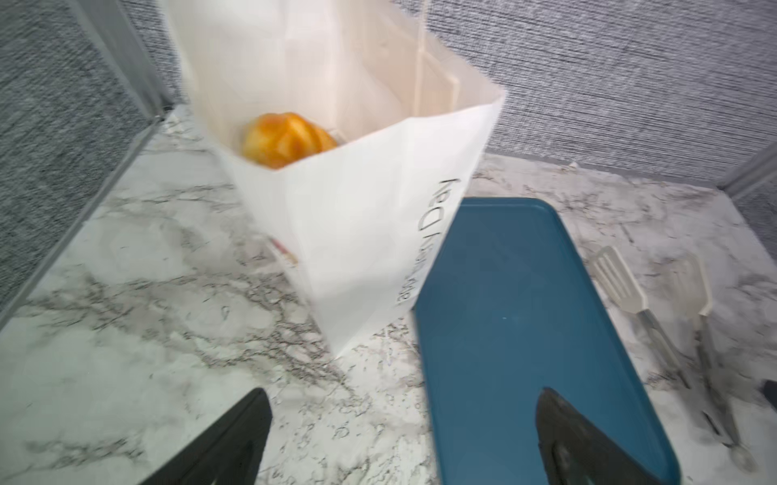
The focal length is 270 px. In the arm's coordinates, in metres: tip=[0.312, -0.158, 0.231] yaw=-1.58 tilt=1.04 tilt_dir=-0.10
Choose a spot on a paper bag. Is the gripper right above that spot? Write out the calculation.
Paper bag: pixel (354, 213)
Spot straight below the gripper: (364, 423)
Error right in the picture: about -0.021 m
Error up in the picture: about 0.071 m
Picture right, in the arm's axes = (cos(yaw), sin(yaw)) = (cos(-1.58), sin(-1.58)) = (-0.009, -1.000)
Picture up, in the arm's axes = (-sin(yaw), cos(yaw)) = (1.000, -0.009)
Move = error right * picture right + error up * picture up = -0.021 * (-0.009, -1.000) + 0.071 * (1.000, -0.009) = (0.071, 0.020) m
New position = tip + move = (0.312, -0.158) + (0.071, 0.020) = (0.383, -0.138) m
Distance to move = sqrt(0.071^2 + 0.020^2) = 0.074 m
Lined up (within 0.02 m)? 0.074 >= 0.02, so no
